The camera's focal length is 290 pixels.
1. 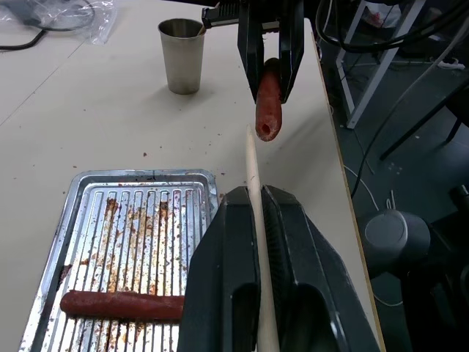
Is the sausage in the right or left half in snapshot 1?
left

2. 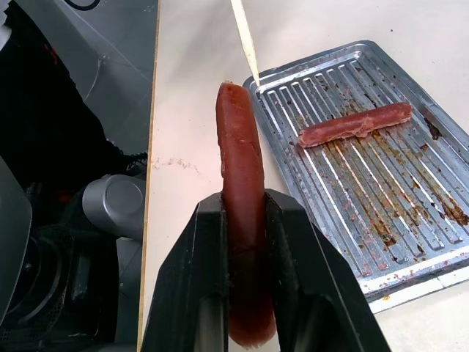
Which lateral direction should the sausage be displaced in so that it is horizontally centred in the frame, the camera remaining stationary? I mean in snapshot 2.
left

